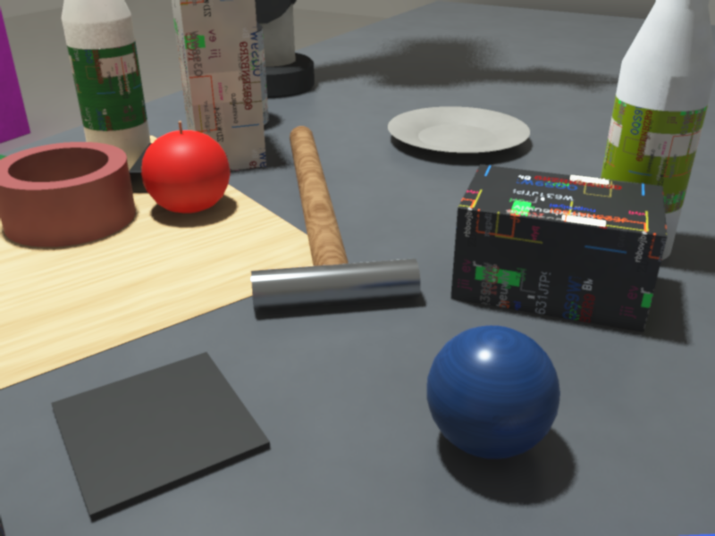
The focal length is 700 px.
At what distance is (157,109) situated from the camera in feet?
2.792

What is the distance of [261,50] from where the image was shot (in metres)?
0.749

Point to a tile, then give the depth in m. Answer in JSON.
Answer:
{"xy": [155, 432], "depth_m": 0.359}

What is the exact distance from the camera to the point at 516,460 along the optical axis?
0.347 m

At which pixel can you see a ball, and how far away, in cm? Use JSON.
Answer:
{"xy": [493, 391], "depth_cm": 31.3}

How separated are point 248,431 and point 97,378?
0.105 meters

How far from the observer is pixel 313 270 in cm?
45.8

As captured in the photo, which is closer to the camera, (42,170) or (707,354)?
(707,354)

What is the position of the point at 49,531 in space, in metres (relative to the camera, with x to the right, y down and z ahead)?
(-0.136, 0.117, 0.310)

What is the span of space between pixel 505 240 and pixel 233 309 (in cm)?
18.3

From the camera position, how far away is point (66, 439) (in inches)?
13.94

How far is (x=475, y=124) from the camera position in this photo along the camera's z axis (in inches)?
30.81

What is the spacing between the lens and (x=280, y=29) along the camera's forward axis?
34.41 inches

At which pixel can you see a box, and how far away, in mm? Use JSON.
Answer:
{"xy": [559, 246], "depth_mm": 433}

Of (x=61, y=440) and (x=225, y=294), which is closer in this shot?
(x=61, y=440)

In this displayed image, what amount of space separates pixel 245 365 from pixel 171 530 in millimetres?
119

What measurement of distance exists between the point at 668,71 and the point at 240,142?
0.377 m

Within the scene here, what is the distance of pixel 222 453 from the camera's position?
1.135 ft

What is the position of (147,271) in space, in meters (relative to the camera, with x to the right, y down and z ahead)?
(-0.153, 0.002, 0.509)

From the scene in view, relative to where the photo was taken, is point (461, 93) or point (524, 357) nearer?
point (524, 357)
